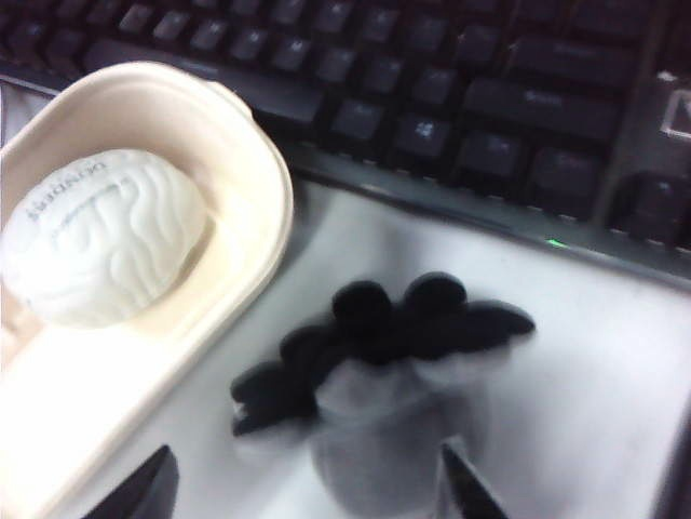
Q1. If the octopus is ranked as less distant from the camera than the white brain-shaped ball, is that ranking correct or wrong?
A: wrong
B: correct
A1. B

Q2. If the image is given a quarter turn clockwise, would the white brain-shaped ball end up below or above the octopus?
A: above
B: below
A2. A

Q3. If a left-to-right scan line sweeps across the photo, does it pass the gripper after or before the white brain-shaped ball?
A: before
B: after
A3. B

